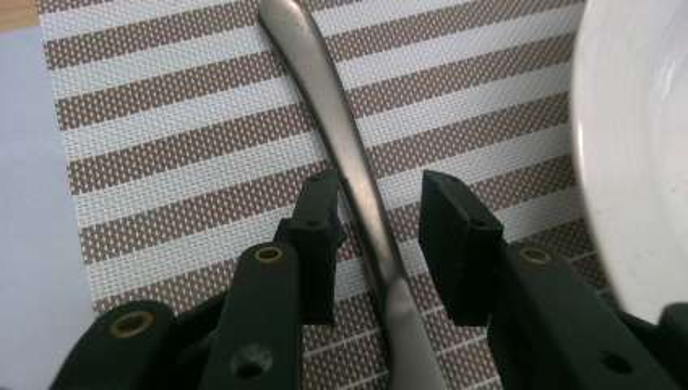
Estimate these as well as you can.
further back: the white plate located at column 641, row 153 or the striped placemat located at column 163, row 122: The striped placemat
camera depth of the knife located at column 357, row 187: 10.6 centimeters
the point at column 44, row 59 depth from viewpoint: 12.1 centimeters
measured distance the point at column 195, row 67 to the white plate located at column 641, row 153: 14.2 centimeters
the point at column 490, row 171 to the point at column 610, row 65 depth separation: 2.6 centimeters
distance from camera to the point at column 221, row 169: 11.7 centimeters
